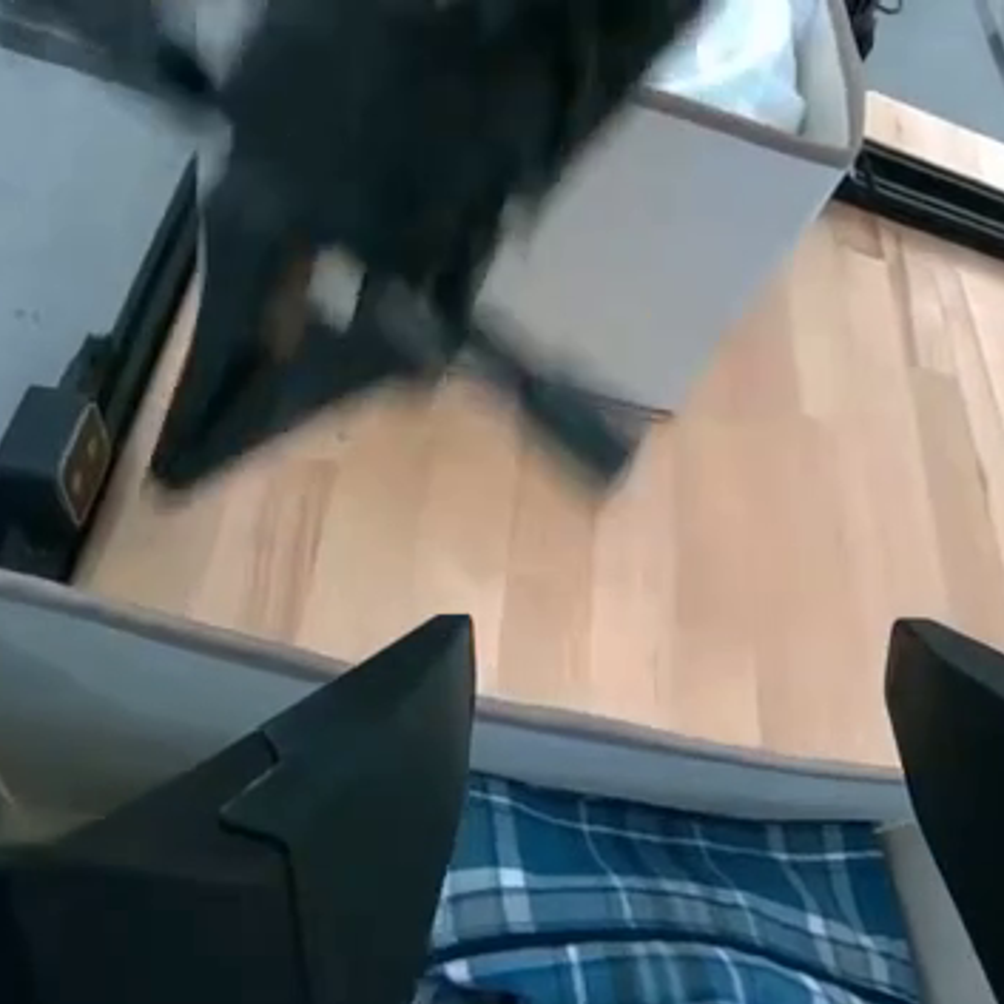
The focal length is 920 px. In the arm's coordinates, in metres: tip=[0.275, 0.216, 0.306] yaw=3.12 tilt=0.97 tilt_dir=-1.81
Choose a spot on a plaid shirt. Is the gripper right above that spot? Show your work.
Plaid shirt: at (635, 911)
Spot straight below the gripper: (404, 980)
Offset right in the picture ≈ 0.088 m
Offset up in the picture ≈ 0.024 m
Picture right, in the arm's axes = (cos(yaw), sin(yaw)) = (cos(3.12), sin(3.12)) = (-1.000, 0.022)
Picture up, in the arm's axes = (-sin(yaw), cos(yaw)) = (-0.022, -1.000)
Move = offset right · picture right + offset up · picture up = 0.088 · (-1.000, 0.022) + 0.024 · (-0.022, -1.000) = (-0.089, -0.022) m
Target = tip + move = (0.275, 0.216) + (-0.089, -0.022) = (0.186, 0.194) m
Length of the move = √((-0.089)² + (-0.022)²) = 0.092 m
Lined up (within 0.02 m)? 0.092 ≥ 0.02, so no
